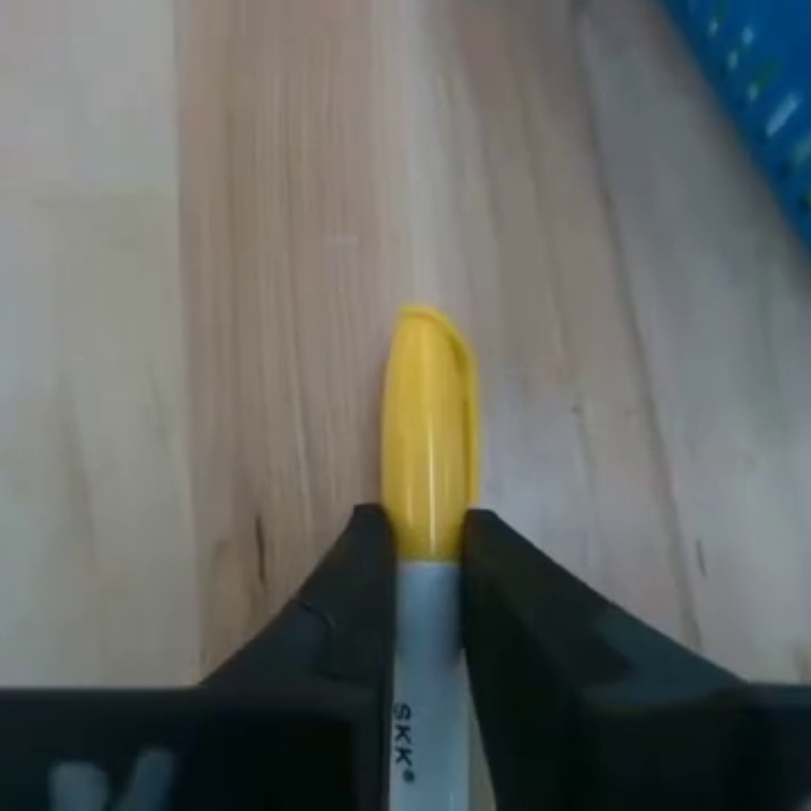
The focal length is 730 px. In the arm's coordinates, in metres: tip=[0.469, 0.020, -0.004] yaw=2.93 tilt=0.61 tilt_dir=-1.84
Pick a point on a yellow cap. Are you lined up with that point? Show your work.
Yellow cap: at (426, 429)
Going straight down, the gripper lands at: (425, 537)
Error right in the image ≈ 0.000 m
Error up in the image ≈ 0.015 m
Image right, in the arm's axes = (cos(yaw), sin(yaw)) = (cos(2.93), sin(2.93)) = (-0.978, 0.210)
Image up, in the arm's axes = (-sin(yaw), cos(yaw)) = (-0.210, -0.978)
Move = error right × image right + error up × image up = 0.000 × (-0.978, 0.210) + 0.015 × (-0.210, -0.978) = (-0.003, -0.015) m
New position = tip + move = (0.469, 0.020) + (-0.003, -0.015) = (0.466, 0.005) m
Distance to move = √((-0.003)² + (-0.015)²) = 0.015 m
Lined up (within 0.02 m)? 0.015 < 0.02, so yes
